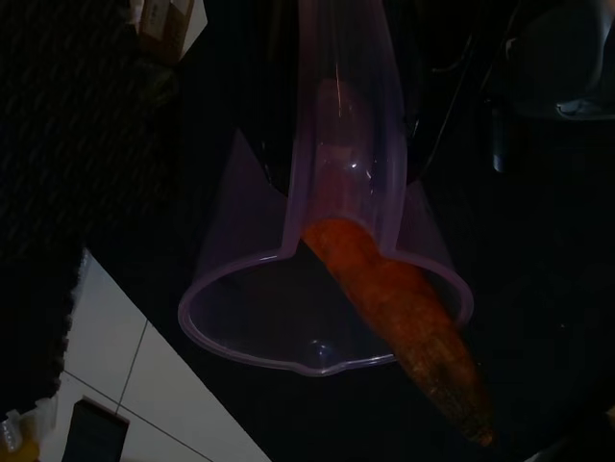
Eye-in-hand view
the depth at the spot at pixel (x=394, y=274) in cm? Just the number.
11.6

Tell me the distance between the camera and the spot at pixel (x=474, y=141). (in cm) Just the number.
62.6

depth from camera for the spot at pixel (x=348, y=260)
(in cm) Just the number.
11.3

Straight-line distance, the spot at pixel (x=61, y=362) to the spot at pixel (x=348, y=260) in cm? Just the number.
107.7

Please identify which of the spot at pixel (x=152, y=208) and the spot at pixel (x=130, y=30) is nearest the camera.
spot at pixel (x=130, y=30)

